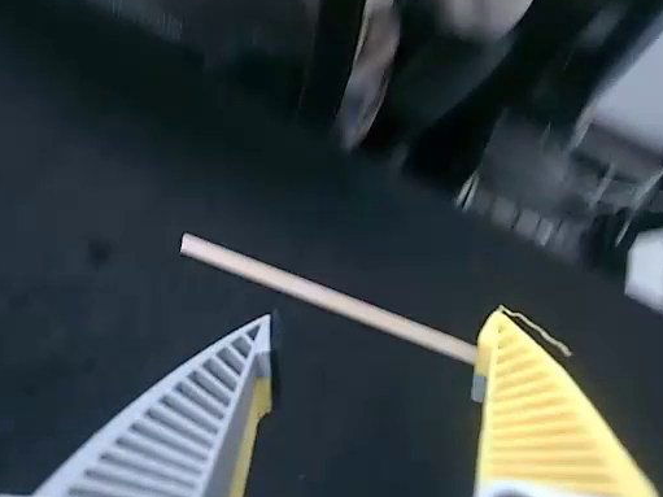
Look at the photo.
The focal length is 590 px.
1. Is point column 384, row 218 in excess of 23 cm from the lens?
Yes.
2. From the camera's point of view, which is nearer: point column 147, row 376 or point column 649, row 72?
point column 147, row 376
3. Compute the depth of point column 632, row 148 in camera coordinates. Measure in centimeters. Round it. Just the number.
162
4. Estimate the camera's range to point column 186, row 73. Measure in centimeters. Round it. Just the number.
44
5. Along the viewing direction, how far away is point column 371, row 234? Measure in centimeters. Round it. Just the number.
41
